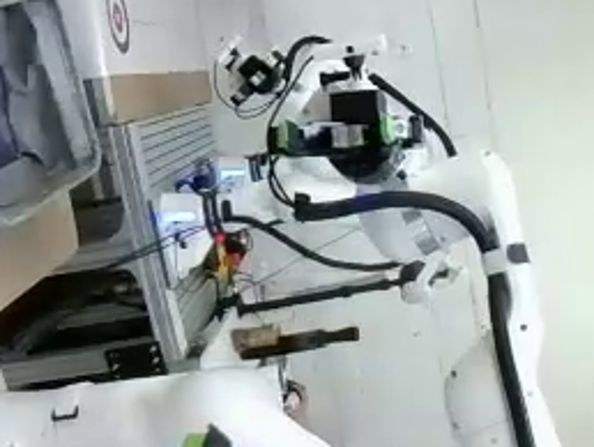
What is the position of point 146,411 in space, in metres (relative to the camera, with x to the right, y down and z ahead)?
(-0.172, 0.208, 0.910)

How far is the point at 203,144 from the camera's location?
9.498ft

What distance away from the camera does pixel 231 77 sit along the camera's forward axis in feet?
6.289

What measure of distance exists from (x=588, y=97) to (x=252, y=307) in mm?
1881

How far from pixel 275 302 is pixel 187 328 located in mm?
668

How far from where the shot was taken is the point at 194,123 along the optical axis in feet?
9.125

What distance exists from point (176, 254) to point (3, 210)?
138.7 centimetres

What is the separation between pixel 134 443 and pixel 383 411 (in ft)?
10.638

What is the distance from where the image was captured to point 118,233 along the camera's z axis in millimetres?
2124

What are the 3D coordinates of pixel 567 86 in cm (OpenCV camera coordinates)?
(120.9, -62.3, 358.4)

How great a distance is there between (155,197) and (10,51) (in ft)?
4.087

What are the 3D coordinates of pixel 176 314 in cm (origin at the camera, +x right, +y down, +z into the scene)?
(-31.8, 23.5, 215.5)

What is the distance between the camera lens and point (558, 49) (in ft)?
11.642

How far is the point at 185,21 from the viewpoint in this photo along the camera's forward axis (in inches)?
109.08

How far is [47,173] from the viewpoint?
974mm

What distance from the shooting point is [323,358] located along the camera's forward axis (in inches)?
156.56

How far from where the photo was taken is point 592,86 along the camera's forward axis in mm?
3576
